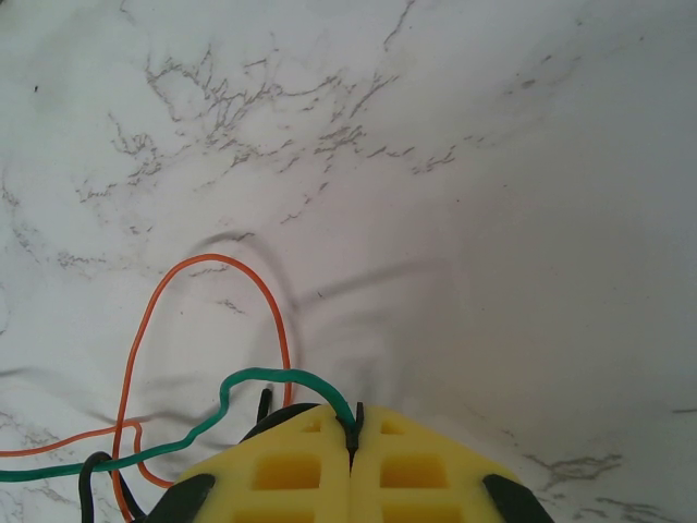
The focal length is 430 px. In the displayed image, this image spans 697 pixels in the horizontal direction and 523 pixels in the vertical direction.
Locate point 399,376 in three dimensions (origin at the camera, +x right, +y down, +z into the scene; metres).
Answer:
(0.012, 0.028, 0.106)

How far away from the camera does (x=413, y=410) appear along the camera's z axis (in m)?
0.105

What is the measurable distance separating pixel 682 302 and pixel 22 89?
238 millimetres

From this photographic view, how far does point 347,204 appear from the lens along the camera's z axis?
0.111 m

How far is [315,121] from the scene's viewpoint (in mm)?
115

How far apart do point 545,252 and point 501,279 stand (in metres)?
0.011

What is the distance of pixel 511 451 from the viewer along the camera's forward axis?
0.095 meters

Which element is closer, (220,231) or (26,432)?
(220,231)

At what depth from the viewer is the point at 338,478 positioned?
63 millimetres

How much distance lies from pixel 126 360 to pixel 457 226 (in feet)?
0.413

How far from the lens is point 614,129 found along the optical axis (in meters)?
0.084

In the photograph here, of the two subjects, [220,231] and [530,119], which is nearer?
[530,119]

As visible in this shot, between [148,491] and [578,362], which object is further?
[148,491]

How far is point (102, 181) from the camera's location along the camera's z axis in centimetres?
15.7

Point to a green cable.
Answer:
(278, 376)

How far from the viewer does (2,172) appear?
18.9 cm

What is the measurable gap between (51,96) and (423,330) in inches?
6.82

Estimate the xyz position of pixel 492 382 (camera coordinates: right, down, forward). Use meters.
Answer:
(0.032, 0.026, 0.096)

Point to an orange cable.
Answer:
(215,257)
